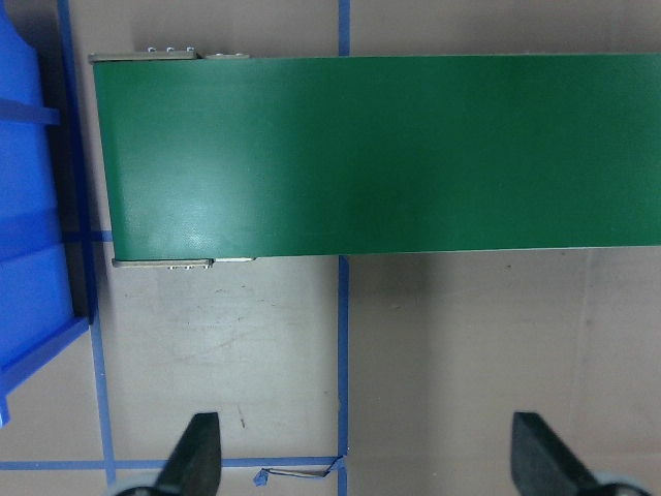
Input: Is the blue bin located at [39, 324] less than 200 mm away from the gripper tips or not? Return JSON.
Output: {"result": false}
